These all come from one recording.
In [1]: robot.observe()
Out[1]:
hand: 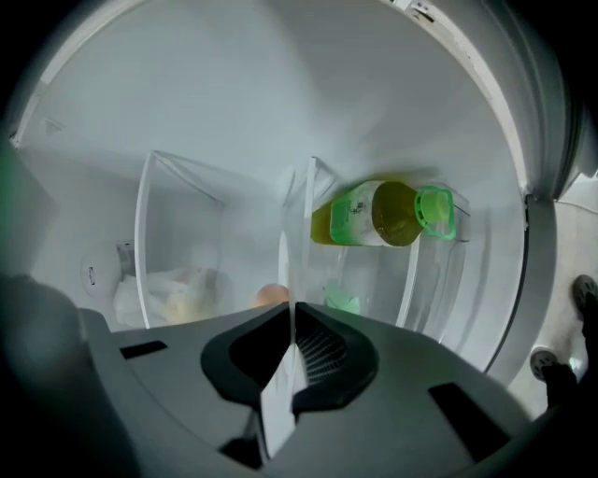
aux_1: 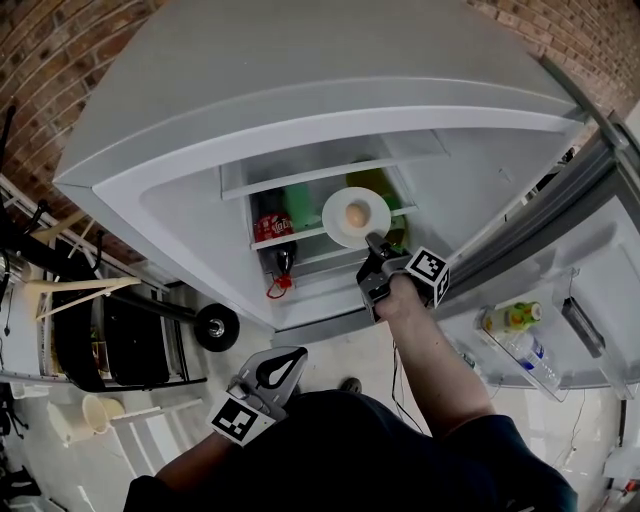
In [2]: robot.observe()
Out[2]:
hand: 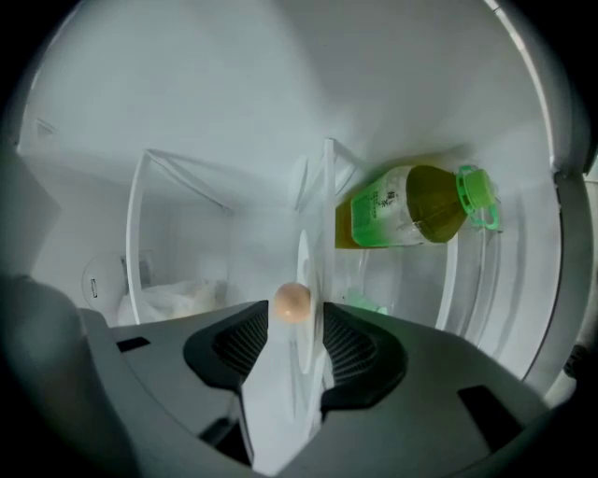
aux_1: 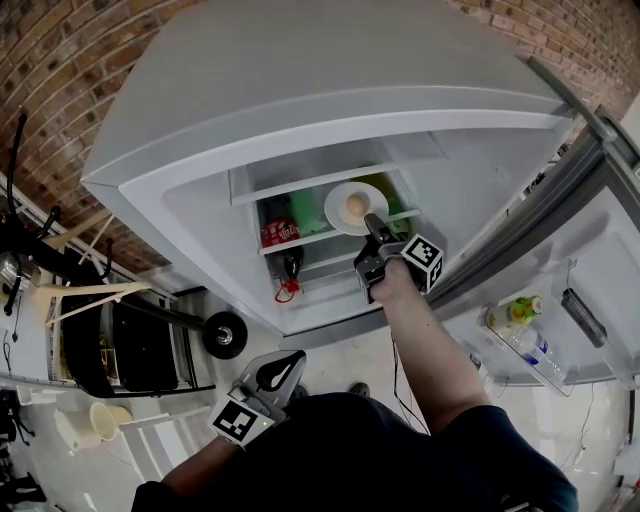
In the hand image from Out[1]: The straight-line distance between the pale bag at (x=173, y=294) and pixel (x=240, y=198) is 27.7 centimetres.
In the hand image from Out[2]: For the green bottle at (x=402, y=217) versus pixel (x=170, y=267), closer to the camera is the green bottle at (x=402, y=217).
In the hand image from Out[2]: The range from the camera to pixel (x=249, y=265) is 37.6 centimetres.
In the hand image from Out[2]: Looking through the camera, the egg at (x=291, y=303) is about 11.8 centimetres away.
